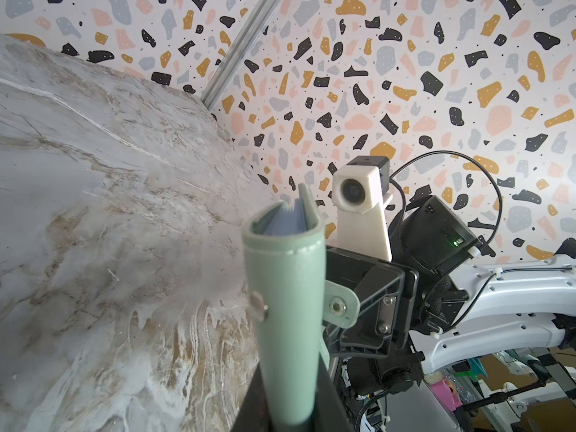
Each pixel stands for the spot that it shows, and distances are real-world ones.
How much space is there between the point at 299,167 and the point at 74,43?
545 millimetres

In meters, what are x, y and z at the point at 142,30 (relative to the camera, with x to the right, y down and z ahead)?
(-0.305, -0.364, 0.532)

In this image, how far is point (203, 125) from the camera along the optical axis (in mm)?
664

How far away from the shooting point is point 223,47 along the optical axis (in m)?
0.71

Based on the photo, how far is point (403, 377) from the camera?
37.7 centimetres

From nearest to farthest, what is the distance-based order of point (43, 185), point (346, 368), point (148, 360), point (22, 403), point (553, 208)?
point (22, 403) < point (148, 360) < point (43, 185) < point (346, 368) < point (553, 208)

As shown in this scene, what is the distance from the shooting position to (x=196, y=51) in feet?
2.16

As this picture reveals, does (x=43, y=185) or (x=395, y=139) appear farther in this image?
(x=395, y=139)

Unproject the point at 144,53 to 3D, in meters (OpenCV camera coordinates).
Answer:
(-0.324, -0.341, 0.568)

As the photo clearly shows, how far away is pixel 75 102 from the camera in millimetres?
397

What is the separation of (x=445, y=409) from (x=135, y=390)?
0.88 meters

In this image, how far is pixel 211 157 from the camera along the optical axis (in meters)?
0.59

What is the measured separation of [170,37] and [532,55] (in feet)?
2.65

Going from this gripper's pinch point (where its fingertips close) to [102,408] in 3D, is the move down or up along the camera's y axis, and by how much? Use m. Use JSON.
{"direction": "down", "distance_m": 0.102}

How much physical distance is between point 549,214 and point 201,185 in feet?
2.63

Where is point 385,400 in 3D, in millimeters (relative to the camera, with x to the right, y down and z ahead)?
(207, 367, 498)

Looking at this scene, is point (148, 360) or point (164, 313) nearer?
point (148, 360)

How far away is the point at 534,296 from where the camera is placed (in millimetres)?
296

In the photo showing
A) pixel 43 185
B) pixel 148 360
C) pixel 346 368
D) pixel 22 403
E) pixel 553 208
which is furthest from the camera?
pixel 553 208

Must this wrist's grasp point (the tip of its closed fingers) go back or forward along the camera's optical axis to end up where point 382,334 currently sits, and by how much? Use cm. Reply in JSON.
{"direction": "forward", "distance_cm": 8.8}

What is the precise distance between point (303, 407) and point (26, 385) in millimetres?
257

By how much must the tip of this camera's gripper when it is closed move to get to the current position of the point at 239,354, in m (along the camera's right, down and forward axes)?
(-0.068, 0.127, 0.241)

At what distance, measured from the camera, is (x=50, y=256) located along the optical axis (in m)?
0.25

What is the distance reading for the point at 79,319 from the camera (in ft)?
0.77

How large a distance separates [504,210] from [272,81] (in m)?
0.70

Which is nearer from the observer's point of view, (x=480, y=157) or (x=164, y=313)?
(x=164, y=313)

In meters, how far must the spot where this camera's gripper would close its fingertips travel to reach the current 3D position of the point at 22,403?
0.23
